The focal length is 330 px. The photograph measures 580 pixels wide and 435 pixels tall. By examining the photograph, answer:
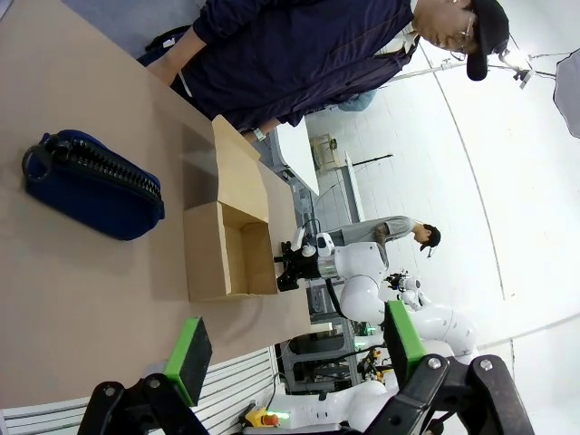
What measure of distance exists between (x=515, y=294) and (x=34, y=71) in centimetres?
453.9

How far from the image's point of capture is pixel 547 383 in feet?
9.369

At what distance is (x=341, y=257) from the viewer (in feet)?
2.878

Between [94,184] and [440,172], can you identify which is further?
[440,172]

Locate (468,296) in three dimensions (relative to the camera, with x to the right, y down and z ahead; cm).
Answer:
(222.7, 93.5, 364.7)

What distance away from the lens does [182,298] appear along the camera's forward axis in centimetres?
58.1

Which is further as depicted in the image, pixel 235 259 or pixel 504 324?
pixel 504 324

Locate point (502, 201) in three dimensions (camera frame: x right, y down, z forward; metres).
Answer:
(2.788, -0.272, 3.706)

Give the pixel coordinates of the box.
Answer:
[227, 250]

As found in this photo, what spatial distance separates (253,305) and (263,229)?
20.0cm

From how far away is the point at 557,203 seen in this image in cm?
333.8

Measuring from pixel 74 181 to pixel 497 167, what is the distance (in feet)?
15.382

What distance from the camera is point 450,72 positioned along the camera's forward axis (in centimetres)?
432.3

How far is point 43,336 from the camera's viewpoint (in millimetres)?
297

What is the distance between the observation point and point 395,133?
14.797 ft

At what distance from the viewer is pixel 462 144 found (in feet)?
13.371

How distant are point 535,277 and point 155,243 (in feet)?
14.336

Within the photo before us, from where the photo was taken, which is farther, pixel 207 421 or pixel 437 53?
pixel 437 53
